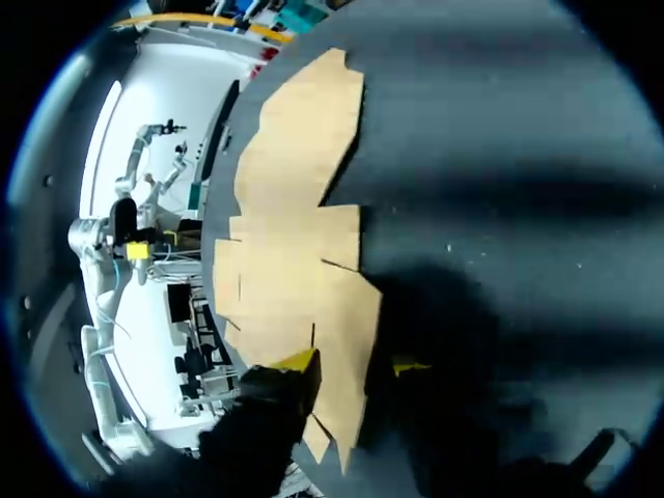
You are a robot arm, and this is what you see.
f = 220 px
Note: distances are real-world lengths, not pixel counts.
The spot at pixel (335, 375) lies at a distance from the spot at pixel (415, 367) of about 74 millimetres.
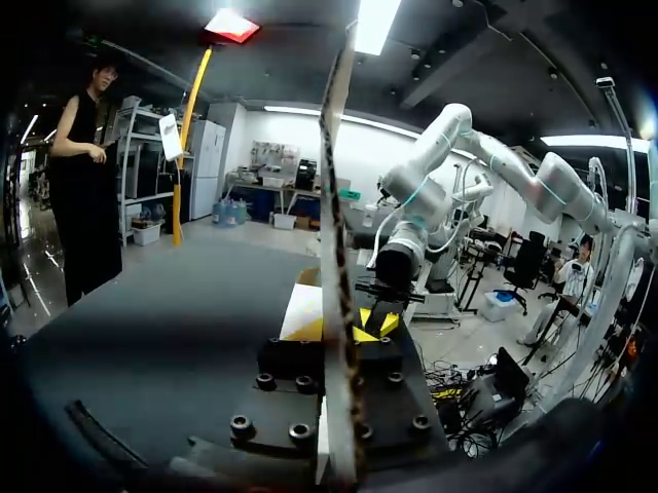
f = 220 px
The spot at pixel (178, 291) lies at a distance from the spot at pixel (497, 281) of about 4496 millimetres.
